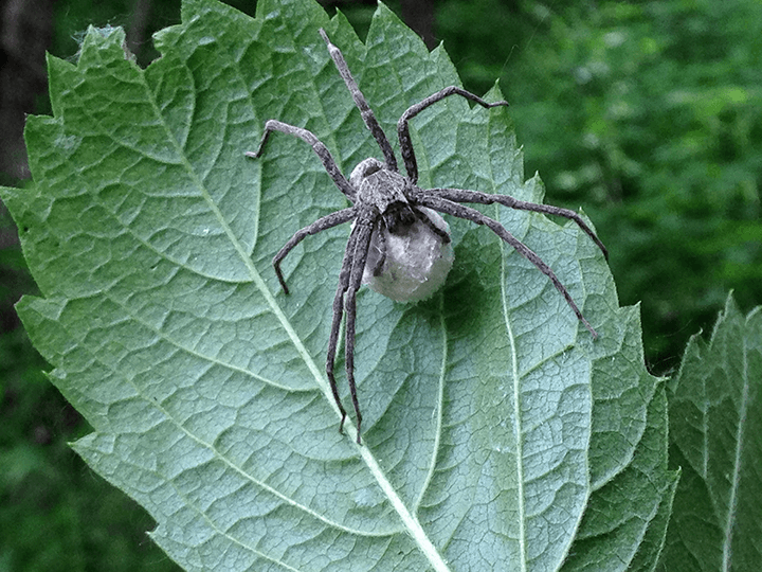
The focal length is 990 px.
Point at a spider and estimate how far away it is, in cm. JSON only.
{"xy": [395, 216], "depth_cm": 12.5}
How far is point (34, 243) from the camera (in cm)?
10.4
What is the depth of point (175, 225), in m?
0.11
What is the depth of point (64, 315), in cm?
10.5
